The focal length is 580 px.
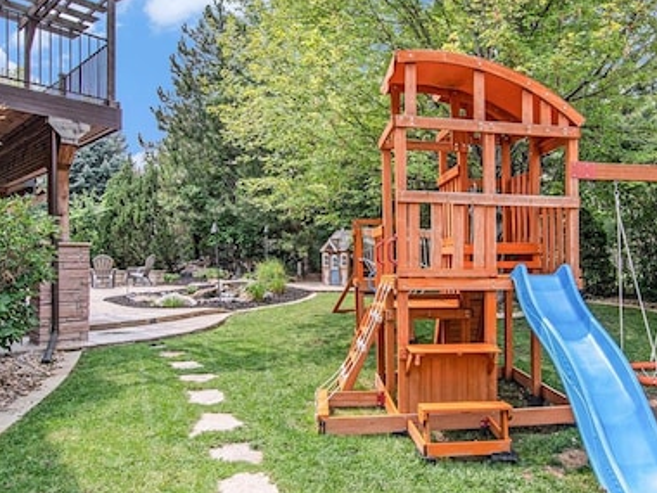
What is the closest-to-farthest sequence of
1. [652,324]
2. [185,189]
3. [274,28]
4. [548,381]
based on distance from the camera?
[548,381] → [274,28] → [652,324] → [185,189]

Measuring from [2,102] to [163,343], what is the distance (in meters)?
3.52

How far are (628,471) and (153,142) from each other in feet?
78.9

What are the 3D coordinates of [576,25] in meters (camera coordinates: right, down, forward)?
(2.95, -2.64, 6.55)

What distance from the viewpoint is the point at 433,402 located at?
439 cm

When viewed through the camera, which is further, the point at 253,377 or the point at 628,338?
the point at 628,338

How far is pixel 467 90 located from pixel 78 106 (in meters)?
5.34

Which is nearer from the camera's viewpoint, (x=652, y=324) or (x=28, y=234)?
(x=28, y=234)

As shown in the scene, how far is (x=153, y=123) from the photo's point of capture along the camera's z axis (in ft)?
75.6

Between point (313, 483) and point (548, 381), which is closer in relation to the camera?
point (313, 483)

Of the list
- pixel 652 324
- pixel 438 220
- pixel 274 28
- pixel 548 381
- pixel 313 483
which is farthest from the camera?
pixel 652 324

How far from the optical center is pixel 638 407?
11.1 ft

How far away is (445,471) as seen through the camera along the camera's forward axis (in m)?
3.62

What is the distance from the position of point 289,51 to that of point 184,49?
606 inches

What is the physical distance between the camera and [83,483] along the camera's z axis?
3.56 meters

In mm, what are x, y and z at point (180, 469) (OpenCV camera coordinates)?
(-878, 1357, 3714)

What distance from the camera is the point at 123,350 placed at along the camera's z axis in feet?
25.2

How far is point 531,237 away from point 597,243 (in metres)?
8.01

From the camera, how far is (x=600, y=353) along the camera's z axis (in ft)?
12.5

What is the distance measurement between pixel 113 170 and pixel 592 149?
88.6 ft

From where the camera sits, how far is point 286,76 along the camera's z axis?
23.7ft

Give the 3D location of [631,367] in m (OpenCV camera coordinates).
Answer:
(2.16, 0.86, 3.88)

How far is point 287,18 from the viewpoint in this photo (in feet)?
24.9
